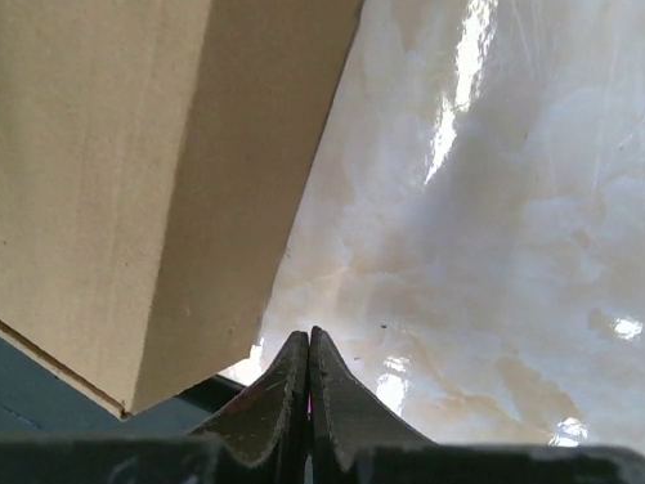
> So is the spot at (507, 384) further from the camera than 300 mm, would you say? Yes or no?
No
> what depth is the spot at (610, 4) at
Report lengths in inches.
~4.3 in
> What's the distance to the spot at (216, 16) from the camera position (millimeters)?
~95 mm
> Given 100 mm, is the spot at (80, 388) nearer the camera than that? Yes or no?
No
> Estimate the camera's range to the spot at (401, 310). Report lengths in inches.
~6.2 in
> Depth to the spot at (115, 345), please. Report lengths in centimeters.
~14.0 cm
